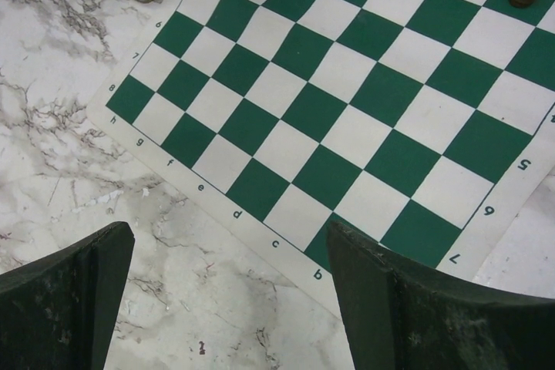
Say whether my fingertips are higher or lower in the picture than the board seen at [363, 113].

lower

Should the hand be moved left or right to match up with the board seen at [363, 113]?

right

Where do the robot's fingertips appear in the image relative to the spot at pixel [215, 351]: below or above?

above

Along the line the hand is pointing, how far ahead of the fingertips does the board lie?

approximately 12.0 centimetres

